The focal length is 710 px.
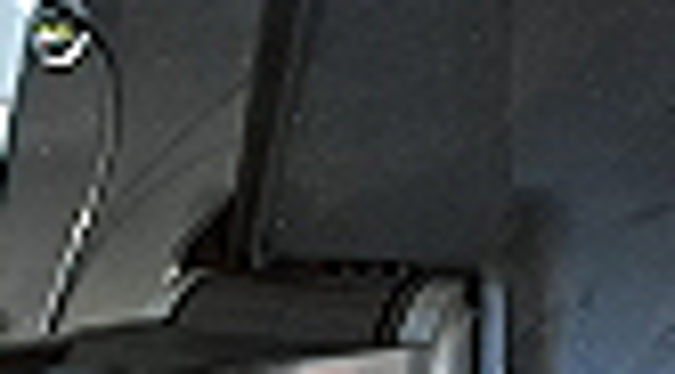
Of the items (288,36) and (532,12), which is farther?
(288,36)

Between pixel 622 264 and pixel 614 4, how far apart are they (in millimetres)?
155

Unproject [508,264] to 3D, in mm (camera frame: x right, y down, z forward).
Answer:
(98, 44, 396)

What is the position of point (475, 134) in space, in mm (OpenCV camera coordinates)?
(91, -35, 458)

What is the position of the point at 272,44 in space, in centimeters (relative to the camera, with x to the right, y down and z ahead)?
(-4.5, -10.2, 52.6)

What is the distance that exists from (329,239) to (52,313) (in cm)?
21.5

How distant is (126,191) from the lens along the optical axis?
539 mm

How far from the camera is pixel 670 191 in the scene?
0.368 meters

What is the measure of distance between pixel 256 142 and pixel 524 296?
0.222 metres

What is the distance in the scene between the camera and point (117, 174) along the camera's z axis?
545 millimetres

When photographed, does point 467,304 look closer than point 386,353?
No

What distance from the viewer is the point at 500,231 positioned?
1.325 ft

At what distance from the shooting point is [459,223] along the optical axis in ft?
1.458

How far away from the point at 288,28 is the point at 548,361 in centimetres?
30.8

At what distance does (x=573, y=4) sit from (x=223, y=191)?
259 millimetres

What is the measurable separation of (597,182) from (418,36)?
17.9cm

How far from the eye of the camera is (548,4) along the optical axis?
424 millimetres

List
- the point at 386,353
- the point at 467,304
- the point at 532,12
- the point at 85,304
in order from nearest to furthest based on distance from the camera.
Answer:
the point at 386,353 < the point at 467,304 < the point at 532,12 < the point at 85,304

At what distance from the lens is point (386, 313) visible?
34.5 centimetres

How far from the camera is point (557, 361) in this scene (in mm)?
373

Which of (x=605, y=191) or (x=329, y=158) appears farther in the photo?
(x=329, y=158)

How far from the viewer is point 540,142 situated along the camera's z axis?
1.331ft

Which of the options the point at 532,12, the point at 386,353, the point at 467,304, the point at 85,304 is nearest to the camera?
the point at 386,353
